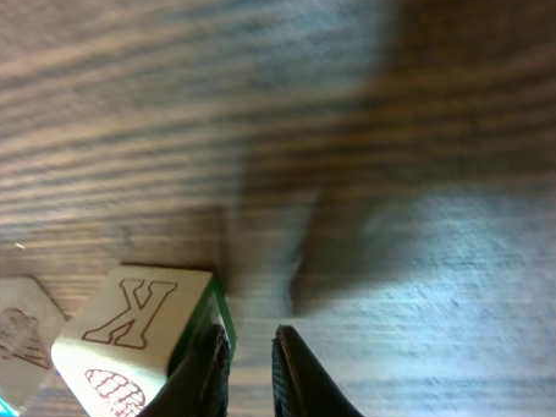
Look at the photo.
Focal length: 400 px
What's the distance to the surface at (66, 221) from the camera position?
Roughly 10 centimetres.
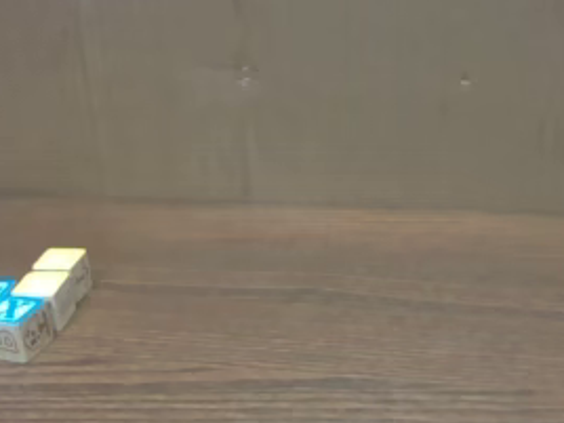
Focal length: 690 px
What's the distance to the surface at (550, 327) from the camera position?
Roughly 44 centimetres.
